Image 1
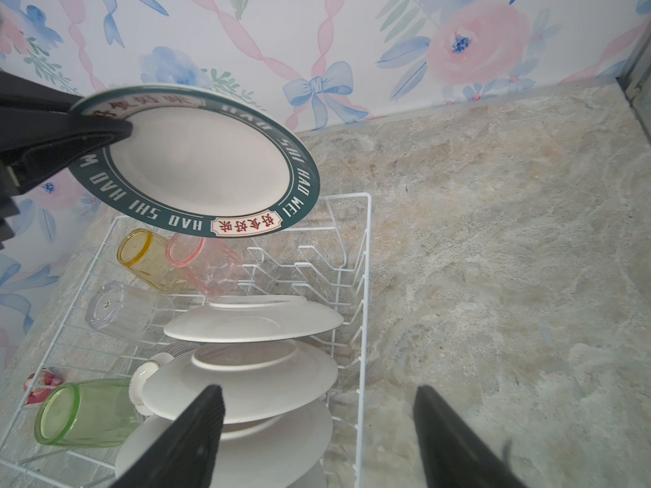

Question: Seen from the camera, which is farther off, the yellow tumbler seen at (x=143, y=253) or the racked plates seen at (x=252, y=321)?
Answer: yellow tumbler

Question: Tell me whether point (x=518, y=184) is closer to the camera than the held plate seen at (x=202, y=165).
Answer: No

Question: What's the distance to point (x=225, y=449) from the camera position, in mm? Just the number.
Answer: 213

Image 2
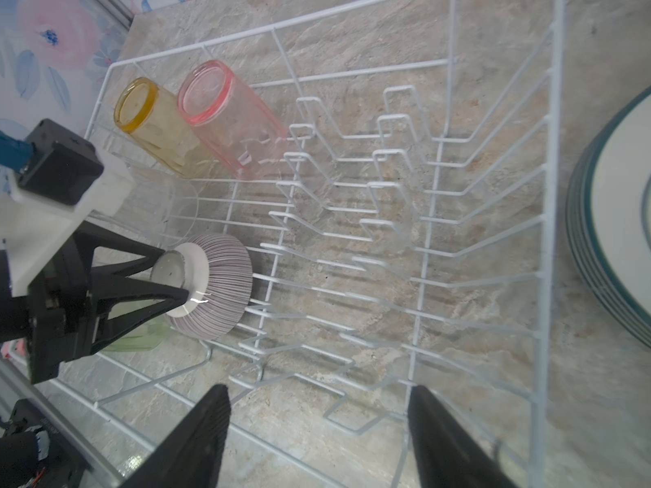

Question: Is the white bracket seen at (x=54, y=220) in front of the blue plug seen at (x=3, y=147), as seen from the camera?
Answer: No

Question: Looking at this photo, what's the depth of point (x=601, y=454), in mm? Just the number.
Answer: 187

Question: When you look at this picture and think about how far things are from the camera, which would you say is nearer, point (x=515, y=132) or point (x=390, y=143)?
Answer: point (x=515, y=132)

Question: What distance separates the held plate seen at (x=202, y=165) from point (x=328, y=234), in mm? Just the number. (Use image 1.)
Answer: 254

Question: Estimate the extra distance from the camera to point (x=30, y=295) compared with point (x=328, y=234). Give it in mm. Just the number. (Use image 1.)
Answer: 180

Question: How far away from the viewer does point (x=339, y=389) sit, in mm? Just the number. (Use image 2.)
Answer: 237

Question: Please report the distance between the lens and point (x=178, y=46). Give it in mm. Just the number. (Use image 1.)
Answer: 504

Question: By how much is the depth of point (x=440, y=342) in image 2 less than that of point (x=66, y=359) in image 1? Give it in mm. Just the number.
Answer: 272

